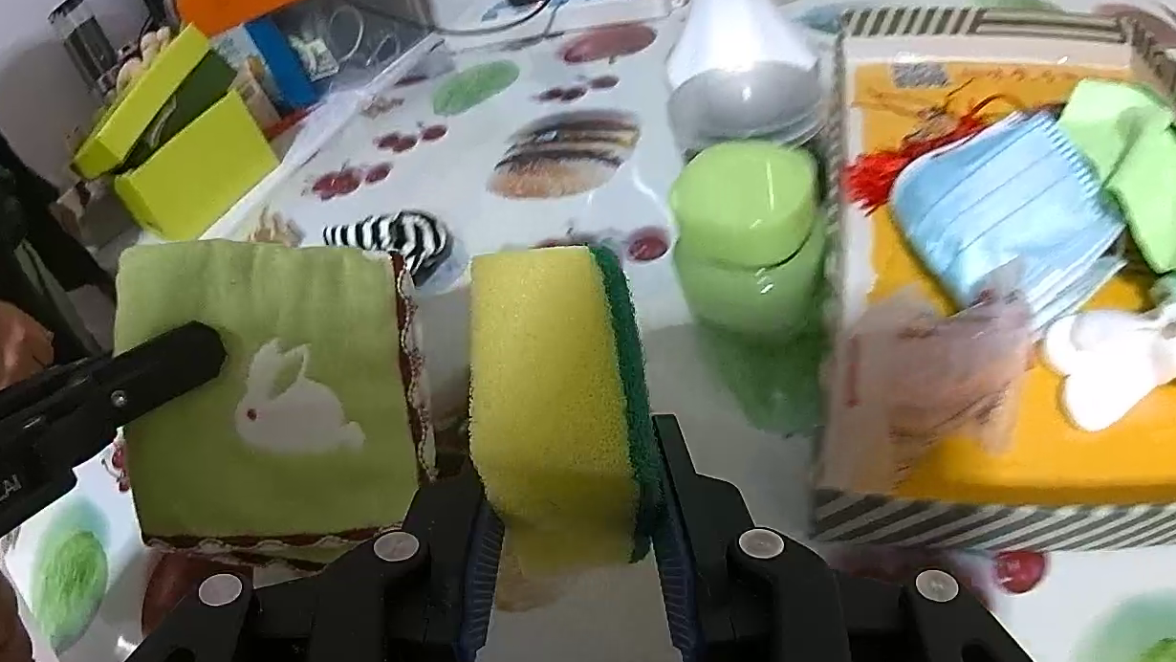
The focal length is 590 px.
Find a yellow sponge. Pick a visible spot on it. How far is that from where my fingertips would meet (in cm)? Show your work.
Where the fingertips would meet: pixel (574, 447), depth: about 12.9 cm
Yellow sponge: pixel (545, 380), depth: about 9.0 cm
Ahead = object depth - fingertip depth = 9.0 - 12.9 = -3.9 cm
Right of the fingertips: about -0.5 cm
Down from the fingertips: about -2.2 cm
Straight-line distance = sqrt(ahead^2 + right^2 + down^2) = sqrt((-3.9)^2 + (-0.5)^2 + (-2.2)^2) = 4.5 cm
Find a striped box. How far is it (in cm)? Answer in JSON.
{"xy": [1051, 517], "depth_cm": 10.0}
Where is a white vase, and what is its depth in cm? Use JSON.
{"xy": [731, 64], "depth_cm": 26.6}
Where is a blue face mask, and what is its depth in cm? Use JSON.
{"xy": [1006, 216], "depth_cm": 16.6}
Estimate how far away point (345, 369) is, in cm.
17.9
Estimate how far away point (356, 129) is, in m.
0.502
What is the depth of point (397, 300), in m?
0.195
